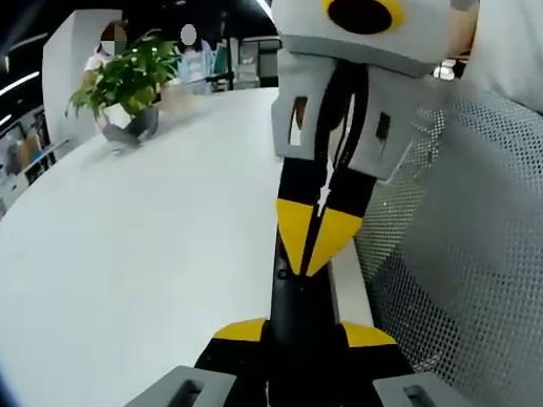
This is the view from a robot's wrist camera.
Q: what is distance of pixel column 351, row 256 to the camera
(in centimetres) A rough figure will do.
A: approx. 17 centimetres
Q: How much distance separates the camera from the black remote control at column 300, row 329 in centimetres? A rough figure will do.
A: approx. 10 centimetres
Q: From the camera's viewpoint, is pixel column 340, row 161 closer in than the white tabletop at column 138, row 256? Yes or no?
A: yes
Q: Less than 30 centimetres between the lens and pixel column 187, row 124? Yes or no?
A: no
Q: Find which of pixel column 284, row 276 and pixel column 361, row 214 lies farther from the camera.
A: pixel column 284, row 276
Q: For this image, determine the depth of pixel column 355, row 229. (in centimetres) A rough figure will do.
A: approx. 12 centimetres
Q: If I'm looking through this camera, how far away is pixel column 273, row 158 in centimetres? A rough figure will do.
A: approx. 34 centimetres
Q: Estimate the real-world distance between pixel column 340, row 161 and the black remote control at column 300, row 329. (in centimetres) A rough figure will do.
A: approx. 9 centimetres
